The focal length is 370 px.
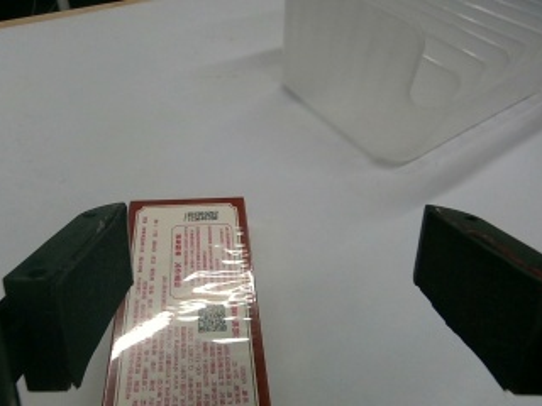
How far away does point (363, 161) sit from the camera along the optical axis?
0.257m

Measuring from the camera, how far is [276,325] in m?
0.173

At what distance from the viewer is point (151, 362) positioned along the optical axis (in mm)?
132

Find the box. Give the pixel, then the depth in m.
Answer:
(188, 305), 0.149 m

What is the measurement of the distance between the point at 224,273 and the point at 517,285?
0.113 metres

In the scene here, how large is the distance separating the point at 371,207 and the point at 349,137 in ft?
0.203

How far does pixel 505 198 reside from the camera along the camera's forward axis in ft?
0.815

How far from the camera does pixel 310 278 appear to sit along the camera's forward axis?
19.2 cm

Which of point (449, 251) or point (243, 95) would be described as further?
point (243, 95)

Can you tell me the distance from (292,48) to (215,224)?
15.9cm

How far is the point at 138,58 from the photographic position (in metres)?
0.319

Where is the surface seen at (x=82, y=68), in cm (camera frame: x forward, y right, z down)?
(30.1, -16.3, -11.6)

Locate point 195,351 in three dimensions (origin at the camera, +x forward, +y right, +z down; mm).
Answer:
(137, -29, 56)

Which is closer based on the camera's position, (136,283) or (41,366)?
(41,366)

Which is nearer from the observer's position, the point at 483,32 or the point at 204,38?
the point at 483,32

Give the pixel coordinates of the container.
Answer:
(422, 76)

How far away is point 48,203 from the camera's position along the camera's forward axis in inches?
8.03

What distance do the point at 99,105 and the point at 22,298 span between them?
0.797 ft

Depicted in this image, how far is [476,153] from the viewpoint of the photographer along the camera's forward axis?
277 millimetres
